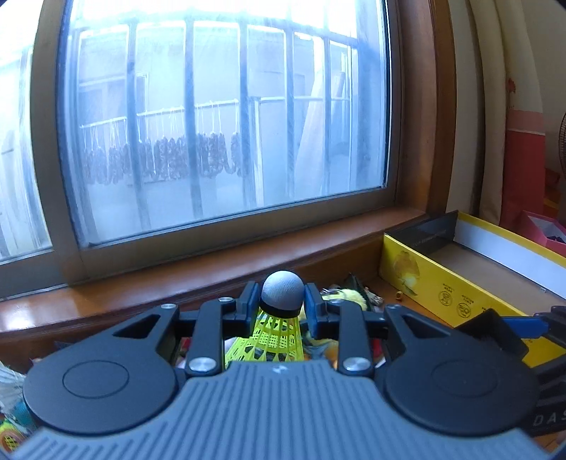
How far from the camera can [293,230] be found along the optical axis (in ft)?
1.629

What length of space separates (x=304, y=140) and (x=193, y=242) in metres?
0.279

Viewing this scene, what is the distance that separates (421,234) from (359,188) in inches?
7.18

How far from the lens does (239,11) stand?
0.341 meters

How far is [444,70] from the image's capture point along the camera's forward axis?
1.519ft

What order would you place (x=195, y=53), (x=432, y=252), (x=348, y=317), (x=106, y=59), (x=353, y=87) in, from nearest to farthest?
(x=348, y=317)
(x=106, y=59)
(x=195, y=53)
(x=353, y=87)
(x=432, y=252)

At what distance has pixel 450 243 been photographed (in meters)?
0.625

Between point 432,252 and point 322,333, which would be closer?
point 322,333

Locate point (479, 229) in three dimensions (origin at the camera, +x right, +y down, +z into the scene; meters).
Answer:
(0.528, 0.009, 0.560)

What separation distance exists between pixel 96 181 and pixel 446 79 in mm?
750

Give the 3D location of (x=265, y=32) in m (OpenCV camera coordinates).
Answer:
(-0.029, -0.347, 0.379)

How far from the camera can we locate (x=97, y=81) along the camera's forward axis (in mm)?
273

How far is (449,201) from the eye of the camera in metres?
0.703

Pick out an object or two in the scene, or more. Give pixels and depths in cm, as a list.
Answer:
- yellow-green plastic shuttlecock (279, 334): 14.0 cm

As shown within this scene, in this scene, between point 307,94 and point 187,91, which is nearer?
point 187,91

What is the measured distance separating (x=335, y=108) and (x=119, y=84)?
0.409 metres

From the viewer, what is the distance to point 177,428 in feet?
0.122

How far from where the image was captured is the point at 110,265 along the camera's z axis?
1.127ft
